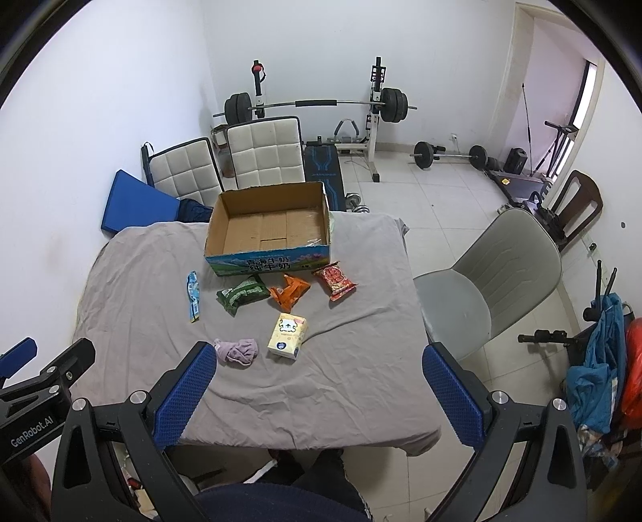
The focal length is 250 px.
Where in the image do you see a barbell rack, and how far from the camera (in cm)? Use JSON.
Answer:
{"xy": [316, 103], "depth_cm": 162.9}

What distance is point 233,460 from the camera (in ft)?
2.991

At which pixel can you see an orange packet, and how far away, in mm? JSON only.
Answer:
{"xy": [290, 296], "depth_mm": 601}

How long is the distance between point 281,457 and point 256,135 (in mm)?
1585

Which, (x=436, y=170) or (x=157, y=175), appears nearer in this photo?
(x=157, y=175)

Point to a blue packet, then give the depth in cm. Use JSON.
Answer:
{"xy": [194, 295], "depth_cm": 62.7}

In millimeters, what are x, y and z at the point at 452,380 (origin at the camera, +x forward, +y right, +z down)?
(85, 55, 45)

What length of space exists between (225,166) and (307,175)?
923 mm

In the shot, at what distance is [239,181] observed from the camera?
1.293 m

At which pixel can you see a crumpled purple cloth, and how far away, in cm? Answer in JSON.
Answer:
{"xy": [237, 350], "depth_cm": 52.1}

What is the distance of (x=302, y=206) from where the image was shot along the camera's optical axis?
0.792 meters

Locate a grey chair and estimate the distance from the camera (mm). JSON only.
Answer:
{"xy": [490, 289], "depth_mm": 882}

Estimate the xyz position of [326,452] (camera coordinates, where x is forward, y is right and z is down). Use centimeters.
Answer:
(89.8, 3.6, 80.3)

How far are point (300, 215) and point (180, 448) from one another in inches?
51.30

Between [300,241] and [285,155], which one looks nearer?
[300,241]

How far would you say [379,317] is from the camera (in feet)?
1.958

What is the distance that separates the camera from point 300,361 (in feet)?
1.776

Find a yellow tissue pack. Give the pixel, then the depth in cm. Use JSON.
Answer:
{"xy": [288, 329], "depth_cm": 54.3}

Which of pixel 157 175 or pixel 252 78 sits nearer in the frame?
pixel 157 175

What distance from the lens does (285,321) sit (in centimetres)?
55.8

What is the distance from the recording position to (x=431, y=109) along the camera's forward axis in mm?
1909

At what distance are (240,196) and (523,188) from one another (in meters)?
3.045

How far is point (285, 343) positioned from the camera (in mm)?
525
